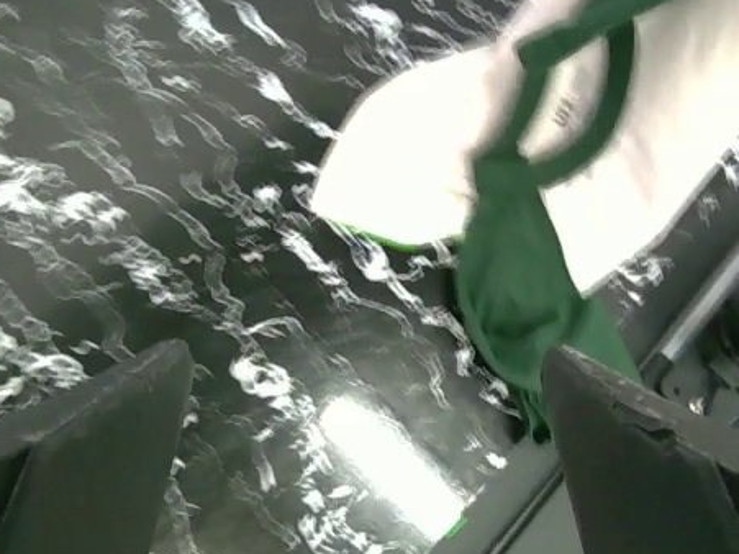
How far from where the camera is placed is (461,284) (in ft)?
1.68

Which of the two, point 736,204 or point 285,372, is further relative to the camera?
point 736,204

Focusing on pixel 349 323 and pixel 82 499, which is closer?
pixel 82 499

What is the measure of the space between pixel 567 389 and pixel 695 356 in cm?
46.4

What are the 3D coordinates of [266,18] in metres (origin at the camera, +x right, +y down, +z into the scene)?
(-0.094, -0.235, 0.579)

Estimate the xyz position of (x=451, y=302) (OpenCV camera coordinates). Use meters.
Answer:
(0.068, 0.021, 0.527)

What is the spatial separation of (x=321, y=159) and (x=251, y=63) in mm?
111

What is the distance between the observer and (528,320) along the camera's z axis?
50.8 cm

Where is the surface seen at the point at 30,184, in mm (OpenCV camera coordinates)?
(-271, -74, 509)

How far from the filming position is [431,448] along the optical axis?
0.49 meters

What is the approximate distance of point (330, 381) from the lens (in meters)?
0.50

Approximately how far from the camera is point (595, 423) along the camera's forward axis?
0.12 meters

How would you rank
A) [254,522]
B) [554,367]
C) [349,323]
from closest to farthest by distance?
[554,367]
[254,522]
[349,323]

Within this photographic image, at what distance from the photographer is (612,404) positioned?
0.356 ft

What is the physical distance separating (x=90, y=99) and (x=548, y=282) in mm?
408

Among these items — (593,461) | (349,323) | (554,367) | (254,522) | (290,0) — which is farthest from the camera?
(290,0)

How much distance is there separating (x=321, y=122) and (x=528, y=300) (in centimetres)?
23.3

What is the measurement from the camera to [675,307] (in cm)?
55.5

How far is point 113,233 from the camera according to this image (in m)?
0.51

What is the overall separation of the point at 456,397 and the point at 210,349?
0.641 feet

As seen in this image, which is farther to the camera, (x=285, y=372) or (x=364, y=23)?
(x=364, y=23)

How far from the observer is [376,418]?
0.49 metres

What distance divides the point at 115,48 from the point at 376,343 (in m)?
0.34
